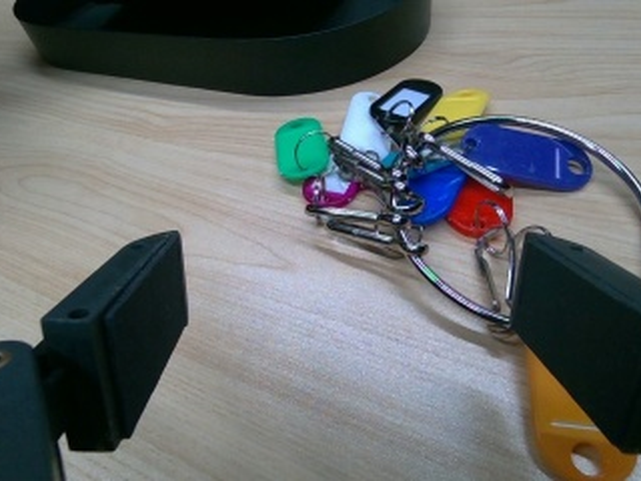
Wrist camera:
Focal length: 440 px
The depth at point (147,67) is 24.7 cm.
Point (147,67) lies at a distance from point (241,45) of about 7.3 cm.
Between point (273,387) and point (241,45), the more distant from the lens is point (241,45).
From point (361,379) to point (273,387) it is 2.5 cm.
The depth of point (361,379) is 12.2 cm.
Along the camera's viewing axis, point (497,207) is 13.6 cm out.
Measured from the camera, the farther of point (535,29) and point (337,305) is point (535,29).
